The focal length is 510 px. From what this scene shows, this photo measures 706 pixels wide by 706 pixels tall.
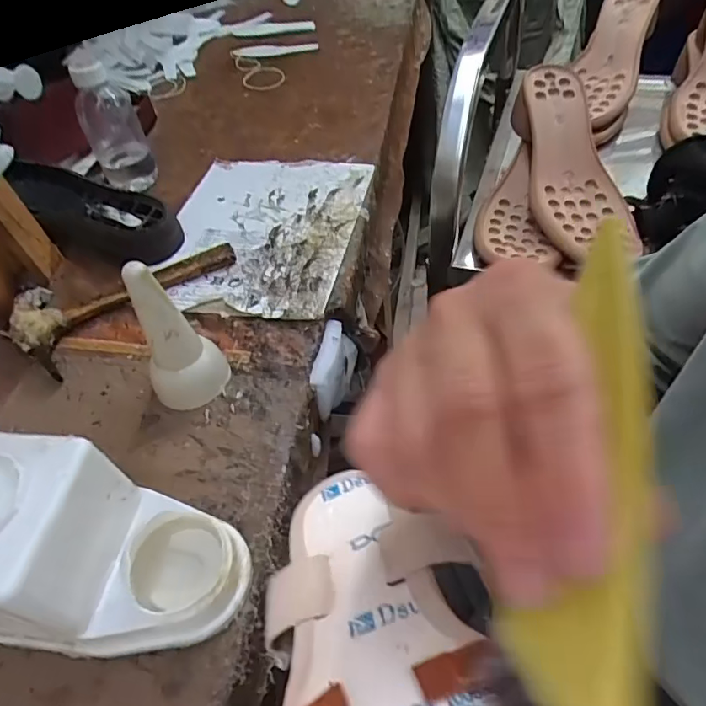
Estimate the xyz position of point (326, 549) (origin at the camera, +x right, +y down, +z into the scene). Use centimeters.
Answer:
(-1.1, 8.3, 21.5)

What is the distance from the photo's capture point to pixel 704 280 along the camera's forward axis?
277 mm

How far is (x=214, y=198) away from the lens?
693 mm

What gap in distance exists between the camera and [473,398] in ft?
0.407

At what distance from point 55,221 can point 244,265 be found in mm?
224

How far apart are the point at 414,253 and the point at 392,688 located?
1441 millimetres

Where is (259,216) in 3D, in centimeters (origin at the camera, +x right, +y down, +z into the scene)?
(-12.0, -17.4, 65.0)

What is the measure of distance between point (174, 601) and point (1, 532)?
11.5 centimetres

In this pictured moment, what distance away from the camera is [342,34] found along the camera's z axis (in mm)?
1050

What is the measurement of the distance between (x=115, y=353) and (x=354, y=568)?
0.418 meters

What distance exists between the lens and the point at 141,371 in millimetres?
507

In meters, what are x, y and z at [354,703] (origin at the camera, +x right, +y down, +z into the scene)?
(0.000, 0.094, 0.137)

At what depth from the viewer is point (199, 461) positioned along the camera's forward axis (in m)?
0.432

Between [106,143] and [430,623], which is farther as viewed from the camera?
[106,143]

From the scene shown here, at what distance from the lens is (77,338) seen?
547mm

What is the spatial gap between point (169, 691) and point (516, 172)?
1.808ft

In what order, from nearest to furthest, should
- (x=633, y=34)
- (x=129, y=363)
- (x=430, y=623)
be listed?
1. (x=430, y=623)
2. (x=129, y=363)
3. (x=633, y=34)

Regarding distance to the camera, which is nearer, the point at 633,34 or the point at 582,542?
the point at 582,542

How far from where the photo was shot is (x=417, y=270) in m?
1.565

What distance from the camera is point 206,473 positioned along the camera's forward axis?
425 millimetres

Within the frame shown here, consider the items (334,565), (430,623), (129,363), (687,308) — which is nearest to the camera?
(430,623)

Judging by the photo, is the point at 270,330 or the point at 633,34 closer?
the point at 270,330

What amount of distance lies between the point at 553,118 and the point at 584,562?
52.9cm
